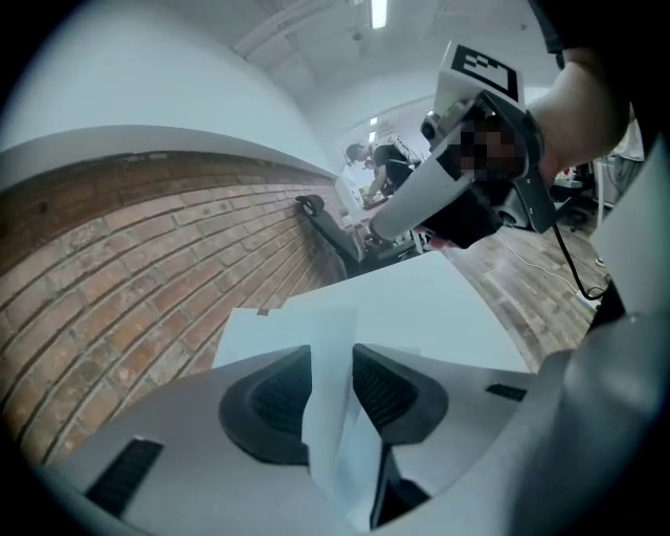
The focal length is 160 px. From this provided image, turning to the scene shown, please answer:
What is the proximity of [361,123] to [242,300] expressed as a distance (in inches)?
125.63

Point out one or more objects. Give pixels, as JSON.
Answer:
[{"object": "folder", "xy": [314, 319]}]

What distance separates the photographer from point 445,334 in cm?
22.7

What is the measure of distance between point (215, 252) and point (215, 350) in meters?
0.29

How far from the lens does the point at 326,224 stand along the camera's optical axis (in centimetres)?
99.4

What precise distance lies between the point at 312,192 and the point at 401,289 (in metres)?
1.38

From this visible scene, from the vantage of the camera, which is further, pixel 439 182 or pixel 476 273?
pixel 476 273

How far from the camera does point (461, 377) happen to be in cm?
4.7

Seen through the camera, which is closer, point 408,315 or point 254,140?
point 408,315

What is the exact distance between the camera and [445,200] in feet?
0.28

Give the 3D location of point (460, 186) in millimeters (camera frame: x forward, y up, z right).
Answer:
(77, 52, 81)

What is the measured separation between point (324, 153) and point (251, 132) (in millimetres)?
1994

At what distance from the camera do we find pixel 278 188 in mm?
898

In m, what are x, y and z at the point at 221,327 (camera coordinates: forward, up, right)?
(0.376, -0.164, -0.310)

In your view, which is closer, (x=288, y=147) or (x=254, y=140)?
(x=254, y=140)

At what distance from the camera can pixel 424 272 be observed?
392mm

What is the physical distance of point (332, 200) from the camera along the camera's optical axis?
2039 millimetres

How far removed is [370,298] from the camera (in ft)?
1.36
